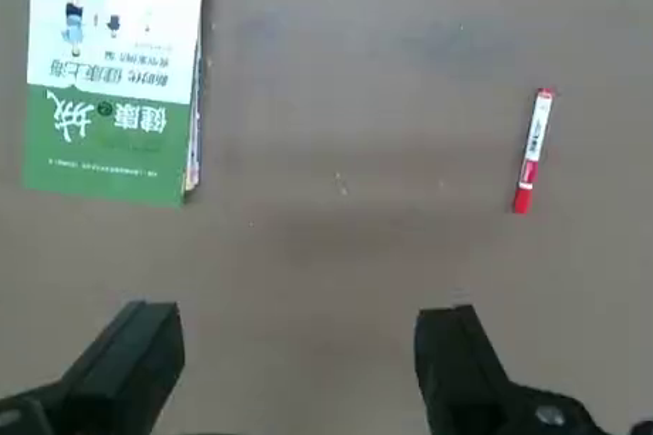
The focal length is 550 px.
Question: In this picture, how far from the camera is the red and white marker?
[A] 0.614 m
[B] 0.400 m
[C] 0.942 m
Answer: A

